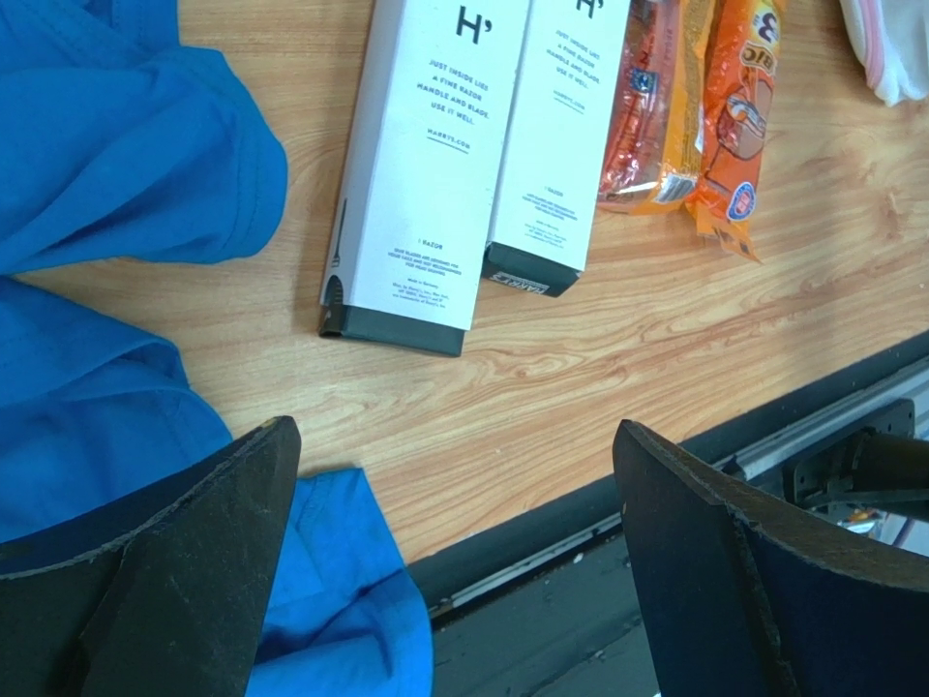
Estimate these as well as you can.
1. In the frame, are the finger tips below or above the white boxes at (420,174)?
Below
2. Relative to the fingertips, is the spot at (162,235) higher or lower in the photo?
Higher
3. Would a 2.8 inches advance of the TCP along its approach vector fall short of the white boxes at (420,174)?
Yes
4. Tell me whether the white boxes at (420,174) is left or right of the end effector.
left
